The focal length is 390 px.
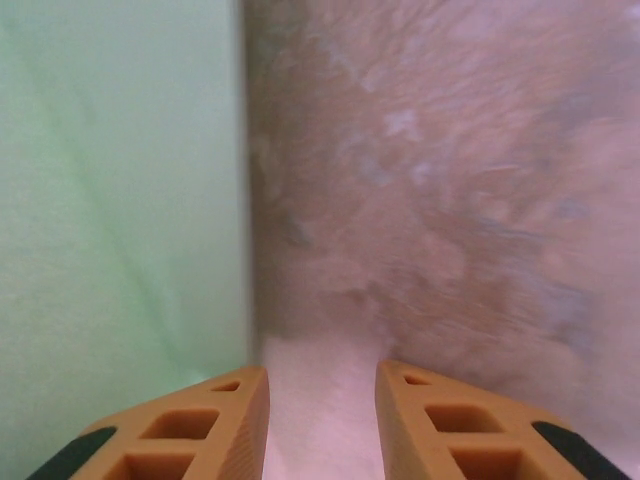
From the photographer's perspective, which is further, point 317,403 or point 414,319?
point 317,403

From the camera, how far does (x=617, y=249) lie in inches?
2.46

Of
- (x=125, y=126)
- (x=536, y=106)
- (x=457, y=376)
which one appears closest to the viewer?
(x=536, y=106)

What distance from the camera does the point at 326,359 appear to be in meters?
0.102

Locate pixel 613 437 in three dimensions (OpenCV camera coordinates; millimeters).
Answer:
(56, 38, 72)

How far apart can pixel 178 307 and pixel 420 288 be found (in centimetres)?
7.5

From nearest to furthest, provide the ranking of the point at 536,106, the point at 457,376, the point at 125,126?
the point at 536,106 < the point at 457,376 < the point at 125,126

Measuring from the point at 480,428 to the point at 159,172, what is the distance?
3.81 inches

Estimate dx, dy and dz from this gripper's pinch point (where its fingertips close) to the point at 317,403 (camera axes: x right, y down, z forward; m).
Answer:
(0.000, 0.013, 0.016)

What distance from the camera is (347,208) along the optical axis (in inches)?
3.33

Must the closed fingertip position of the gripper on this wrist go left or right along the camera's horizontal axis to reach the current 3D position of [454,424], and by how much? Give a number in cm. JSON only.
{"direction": "right", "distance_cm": 2.5}

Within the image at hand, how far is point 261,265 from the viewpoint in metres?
0.103

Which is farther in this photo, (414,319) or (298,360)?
(298,360)

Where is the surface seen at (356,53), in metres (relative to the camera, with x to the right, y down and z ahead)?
(0.008, -0.034, 0.073)

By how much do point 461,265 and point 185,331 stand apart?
86 mm

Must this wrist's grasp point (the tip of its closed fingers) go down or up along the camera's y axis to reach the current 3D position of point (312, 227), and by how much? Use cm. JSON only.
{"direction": "up", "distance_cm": 3.7}

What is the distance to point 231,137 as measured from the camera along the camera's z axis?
0.094 metres

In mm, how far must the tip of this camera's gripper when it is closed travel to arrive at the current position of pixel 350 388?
13

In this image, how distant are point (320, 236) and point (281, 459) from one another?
0.083 metres

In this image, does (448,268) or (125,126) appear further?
(125,126)

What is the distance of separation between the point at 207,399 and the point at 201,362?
5.3 cm

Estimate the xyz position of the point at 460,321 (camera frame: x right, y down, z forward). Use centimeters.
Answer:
(3.0, 1.7, 8.0)

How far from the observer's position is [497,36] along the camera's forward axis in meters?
0.061

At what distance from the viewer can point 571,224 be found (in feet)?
0.211

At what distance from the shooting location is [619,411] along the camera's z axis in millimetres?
70

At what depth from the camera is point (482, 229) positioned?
0.072 metres
